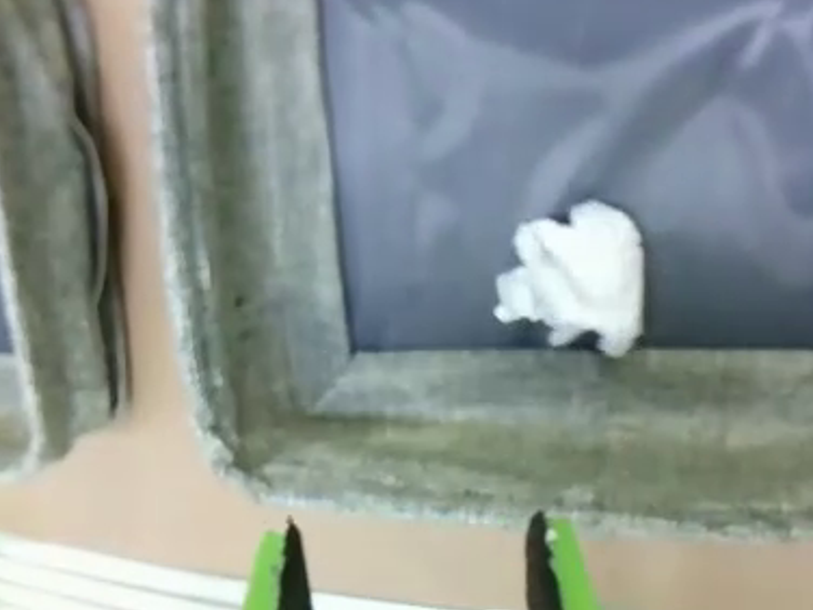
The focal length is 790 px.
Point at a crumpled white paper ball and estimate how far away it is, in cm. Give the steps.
Position in the image: (574, 280)
Edge pixels: (567, 342), (576, 206)
Size in the image = √((576 - 567)² + (342 - 206)²) = 136 px
Actual size ≈ 5.1 cm
Depth = focal length · actual size / size in the image = 790 · 5.1 / 136 = 29.6 cm
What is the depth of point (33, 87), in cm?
29.0
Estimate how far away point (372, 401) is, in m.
0.334
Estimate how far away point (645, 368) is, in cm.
30.6
